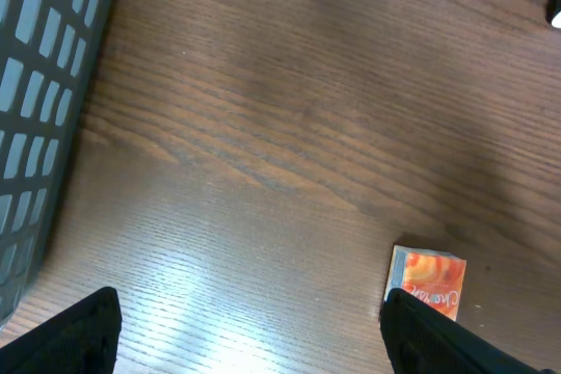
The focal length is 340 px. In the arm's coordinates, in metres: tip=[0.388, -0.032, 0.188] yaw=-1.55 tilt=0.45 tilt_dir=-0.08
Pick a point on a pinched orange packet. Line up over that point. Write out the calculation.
Pinched orange packet: pixel (427, 271)
Going straight down, the gripper lands at: (236, 224)
Error right in the image ≈ 0.152 m
Error up in the image ≈ -0.033 m
Image right, in the arm's axes = (cos(yaw), sin(yaw)) = (cos(-1.55), sin(-1.55)) = (0.021, -1.000)
Image up, in the arm's axes = (-sin(yaw), cos(yaw)) = (1.000, 0.021)
Move = error right × image right + error up × image up = 0.152 × (0.021, -1.000) + (-0.033) × (1.000, 0.021) = (-0.030, -0.153) m
New position = tip + move = (0.388, -0.032) + (-0.030, -0.153) = (0.358, -0.185) m
Distance to move = √((-0.030)² + (-0.153)²) = 0.156 m
Lined up to begin with (within 0.02 m)? 0.156 ≥ 0.02, so no
